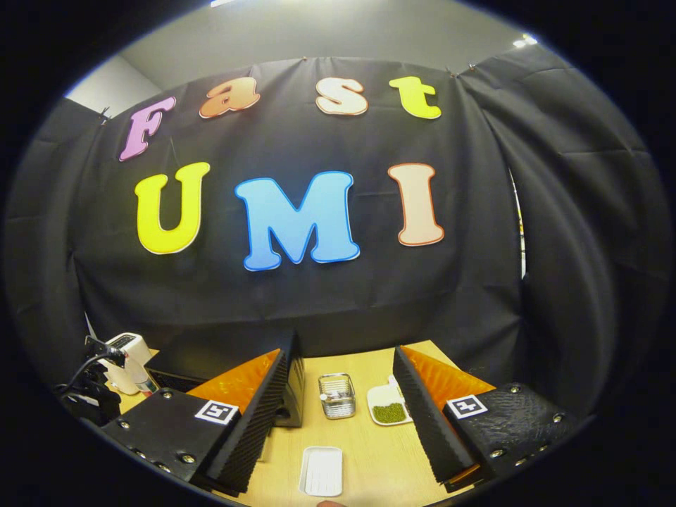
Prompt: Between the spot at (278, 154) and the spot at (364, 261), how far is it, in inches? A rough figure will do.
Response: 18

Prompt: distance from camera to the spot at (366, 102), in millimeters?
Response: 623

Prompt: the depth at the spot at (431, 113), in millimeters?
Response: 642

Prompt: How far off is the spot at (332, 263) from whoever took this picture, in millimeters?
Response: 661

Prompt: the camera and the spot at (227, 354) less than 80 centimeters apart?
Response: yes

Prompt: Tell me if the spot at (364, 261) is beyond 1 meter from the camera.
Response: no

